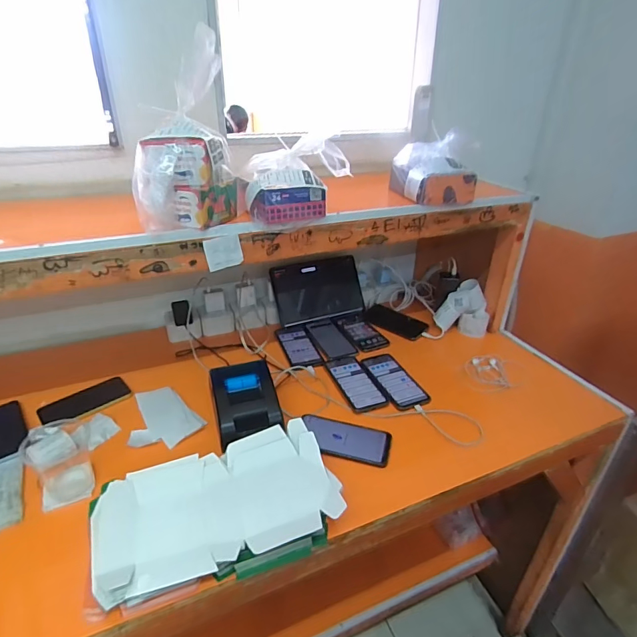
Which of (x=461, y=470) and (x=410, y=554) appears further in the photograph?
(x=410, y=554)

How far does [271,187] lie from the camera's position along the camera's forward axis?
2.292 feet

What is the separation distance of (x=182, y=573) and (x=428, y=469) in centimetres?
49.0

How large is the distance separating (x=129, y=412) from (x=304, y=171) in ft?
1.783

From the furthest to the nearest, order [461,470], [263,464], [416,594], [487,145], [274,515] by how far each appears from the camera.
[487,145], [416,594], [461,470], [263,464], [274,515]

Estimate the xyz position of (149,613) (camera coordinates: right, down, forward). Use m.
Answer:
(-0.207, 0.361, 0.522)

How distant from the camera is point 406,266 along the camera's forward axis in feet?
4.369

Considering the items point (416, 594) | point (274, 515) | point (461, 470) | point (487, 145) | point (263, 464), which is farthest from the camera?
point (487, 145)

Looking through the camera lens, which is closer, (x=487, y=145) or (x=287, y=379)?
(x=287, y=379)

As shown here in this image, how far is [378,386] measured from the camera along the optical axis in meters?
0.884

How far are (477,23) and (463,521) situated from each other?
1524 millimetres

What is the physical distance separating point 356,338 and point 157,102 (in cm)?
66.4

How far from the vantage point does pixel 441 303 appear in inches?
43.31

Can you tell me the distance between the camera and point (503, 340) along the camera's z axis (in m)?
1.069

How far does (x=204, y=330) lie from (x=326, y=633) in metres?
0.893

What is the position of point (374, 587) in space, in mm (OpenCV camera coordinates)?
(161, 769, 1218)

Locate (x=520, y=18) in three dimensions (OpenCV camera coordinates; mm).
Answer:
(586, -871, 1235)

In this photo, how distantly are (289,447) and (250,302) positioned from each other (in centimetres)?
47.1

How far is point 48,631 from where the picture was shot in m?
0.499

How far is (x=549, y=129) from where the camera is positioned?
4.107 ft

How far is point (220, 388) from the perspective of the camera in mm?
757

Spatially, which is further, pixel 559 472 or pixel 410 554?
pixel 410 554

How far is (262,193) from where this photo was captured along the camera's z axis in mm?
680
